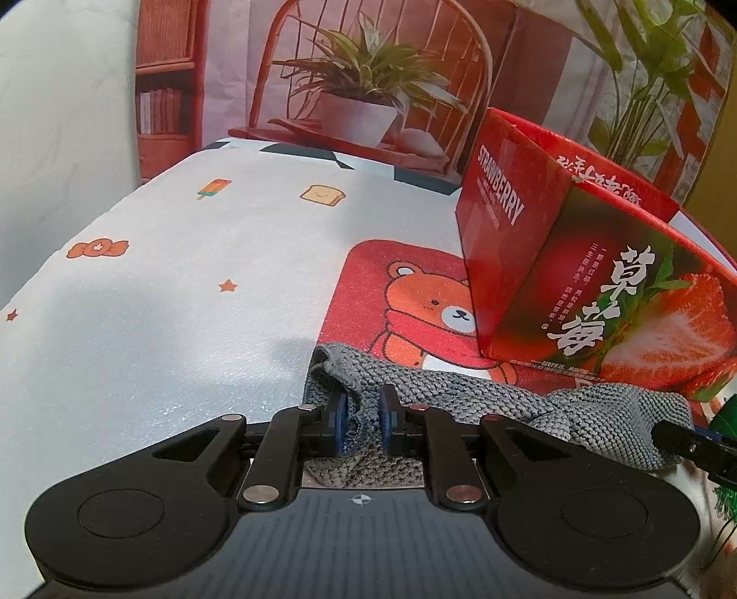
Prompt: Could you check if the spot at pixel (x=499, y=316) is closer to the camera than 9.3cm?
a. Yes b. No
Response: b

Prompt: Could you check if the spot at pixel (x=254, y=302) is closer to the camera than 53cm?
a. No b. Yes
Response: b

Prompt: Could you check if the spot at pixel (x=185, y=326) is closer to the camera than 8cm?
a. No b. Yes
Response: a

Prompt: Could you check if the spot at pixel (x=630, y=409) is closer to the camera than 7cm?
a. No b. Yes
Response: a

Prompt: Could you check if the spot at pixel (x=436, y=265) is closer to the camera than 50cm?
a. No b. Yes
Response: b

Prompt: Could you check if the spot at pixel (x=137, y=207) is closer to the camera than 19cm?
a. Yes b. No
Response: b

